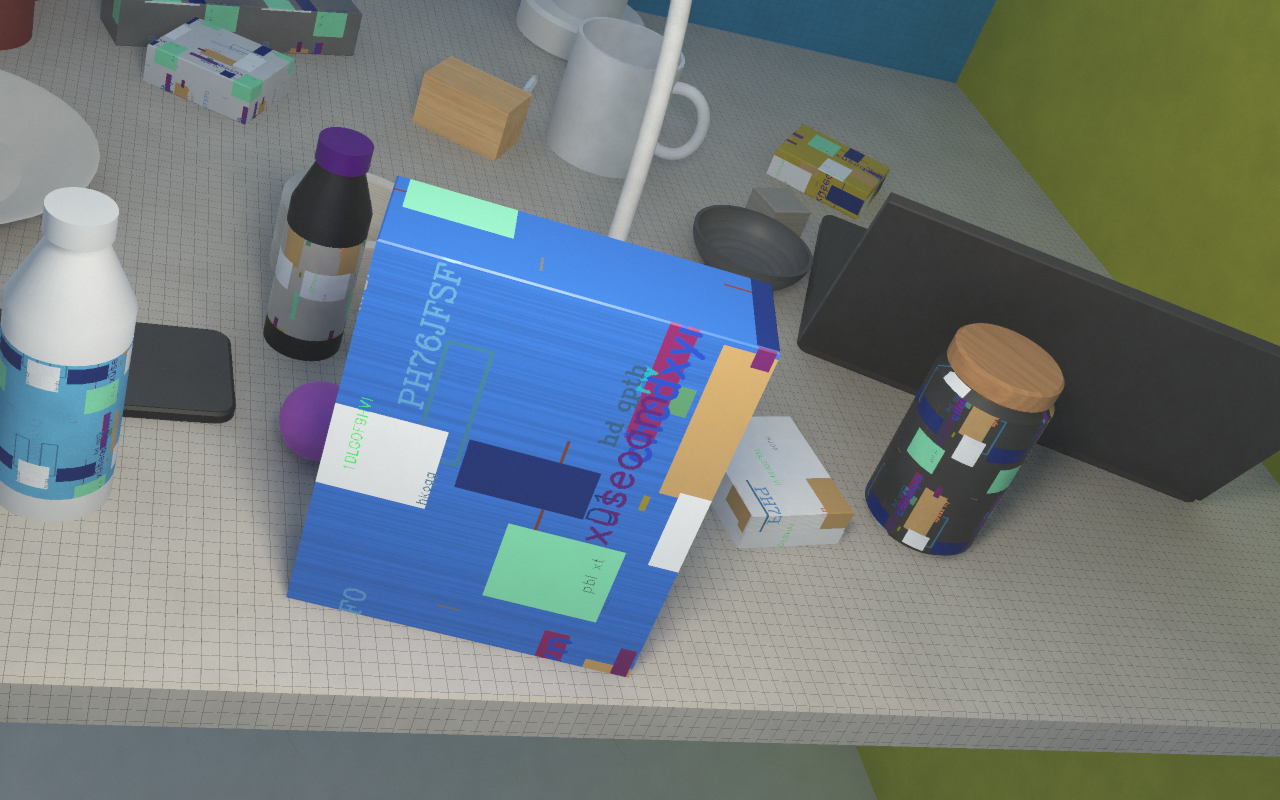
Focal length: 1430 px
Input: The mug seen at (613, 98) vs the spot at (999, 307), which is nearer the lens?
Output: spot at (999, 307)
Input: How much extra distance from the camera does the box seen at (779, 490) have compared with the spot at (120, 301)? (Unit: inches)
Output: 8.3
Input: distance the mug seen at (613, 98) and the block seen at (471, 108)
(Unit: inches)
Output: 4.3
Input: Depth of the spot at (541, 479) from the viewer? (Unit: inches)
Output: 25.4
